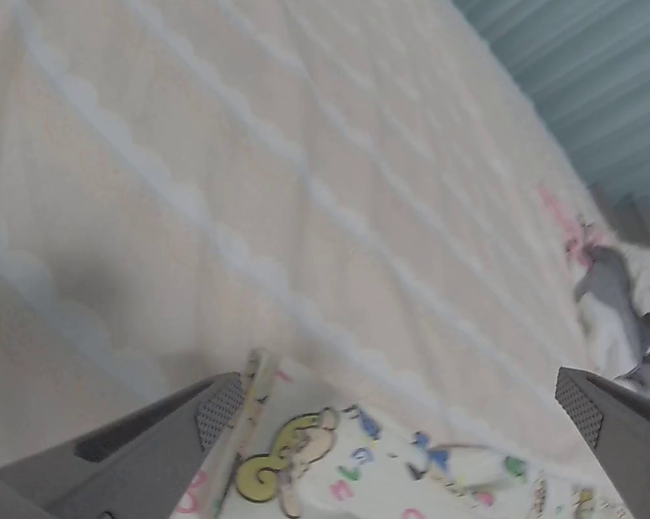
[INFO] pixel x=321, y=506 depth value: 12.5 centimetres
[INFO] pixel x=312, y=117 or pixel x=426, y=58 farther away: pixel x=426, y=58
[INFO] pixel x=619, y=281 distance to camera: 52.4 centimetres
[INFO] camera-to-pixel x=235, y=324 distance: 16.3 centimetres
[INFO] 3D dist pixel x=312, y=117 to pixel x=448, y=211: 16.7 centimetres
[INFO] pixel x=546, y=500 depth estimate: 24.0 centimetres
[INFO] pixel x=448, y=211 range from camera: 31.9 centimetres
